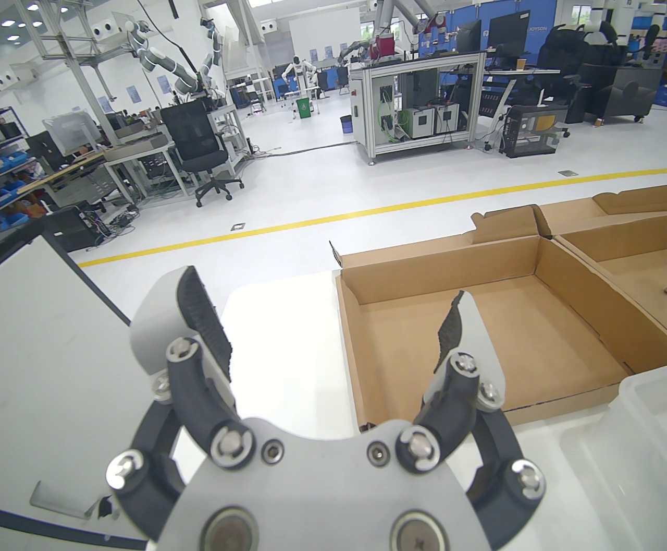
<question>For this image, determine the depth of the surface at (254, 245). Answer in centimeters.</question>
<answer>198.4</answer>
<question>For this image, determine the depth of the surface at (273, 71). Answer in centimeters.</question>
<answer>550.2</answer>
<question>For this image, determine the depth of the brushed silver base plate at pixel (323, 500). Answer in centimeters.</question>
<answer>4.8</answer>
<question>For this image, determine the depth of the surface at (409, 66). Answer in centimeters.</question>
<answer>236.4</answer>
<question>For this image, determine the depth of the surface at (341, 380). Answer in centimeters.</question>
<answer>32.2</answer>
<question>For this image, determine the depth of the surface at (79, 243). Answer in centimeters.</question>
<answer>262.7</answer>
